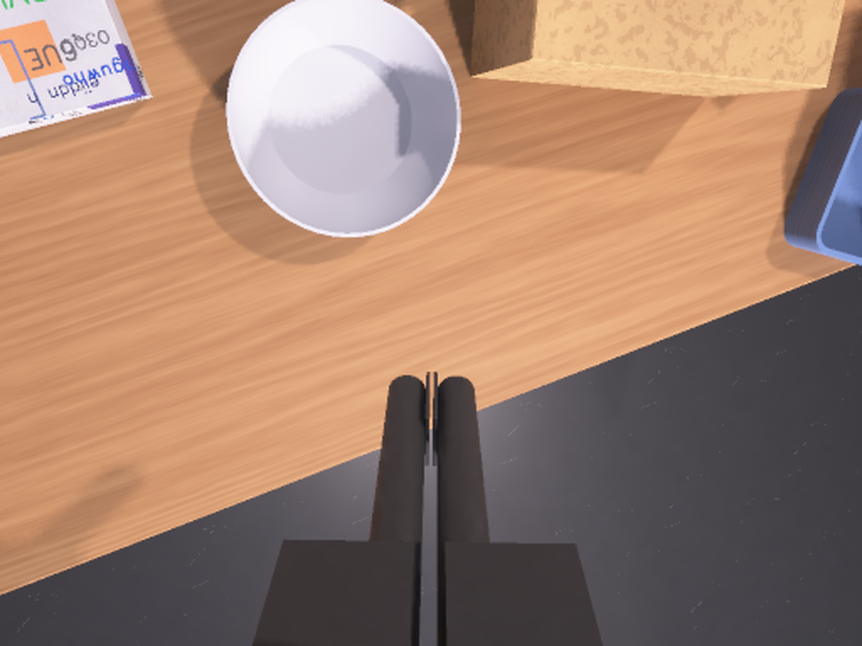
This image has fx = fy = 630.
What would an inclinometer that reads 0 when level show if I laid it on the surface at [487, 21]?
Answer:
Approx. 90°.
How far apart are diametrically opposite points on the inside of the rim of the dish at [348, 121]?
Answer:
Approx. 0.09 m.
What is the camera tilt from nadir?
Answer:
Approx. 21°.
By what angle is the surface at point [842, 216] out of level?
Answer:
Approx. 0°.
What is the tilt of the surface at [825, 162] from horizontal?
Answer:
Approx. 90°.
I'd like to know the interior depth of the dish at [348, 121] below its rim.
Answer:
Approx. 0.03 m.
